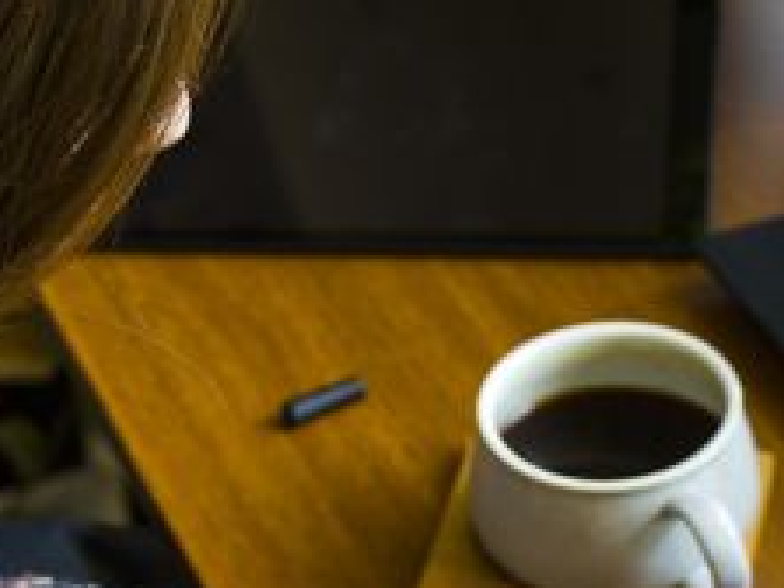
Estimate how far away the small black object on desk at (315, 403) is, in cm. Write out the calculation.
Opposite edges: (274, 421), (366, 385)
Actual size ~ 4.0 cm
Size in the image = sqrt((366 - 274)**2 + (421 - 385)**2) = 99 px
Focal length ~ 2330 px
Depth = focal length * actual size / size in the image = 2330 * 4.0 / 99 = 94.1 cm
